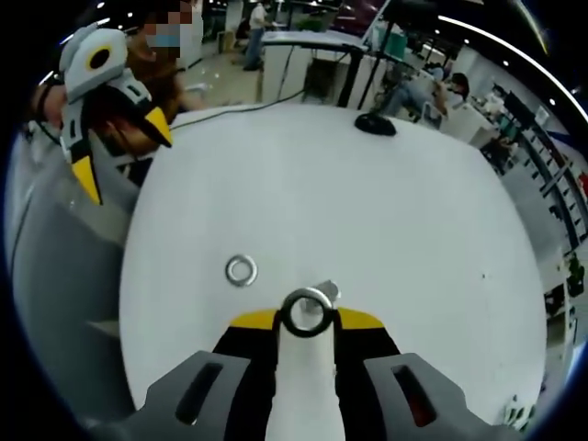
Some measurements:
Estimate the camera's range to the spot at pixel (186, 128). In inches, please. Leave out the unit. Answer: 12.9
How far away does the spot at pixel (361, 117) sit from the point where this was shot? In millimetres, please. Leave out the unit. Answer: 381
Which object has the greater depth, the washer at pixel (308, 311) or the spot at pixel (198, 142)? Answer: spot at pixel (198, 142)
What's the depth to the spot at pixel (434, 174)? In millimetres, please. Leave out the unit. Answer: 361
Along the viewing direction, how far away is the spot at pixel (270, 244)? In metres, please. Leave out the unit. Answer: 0.227
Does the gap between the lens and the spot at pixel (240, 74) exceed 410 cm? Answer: No
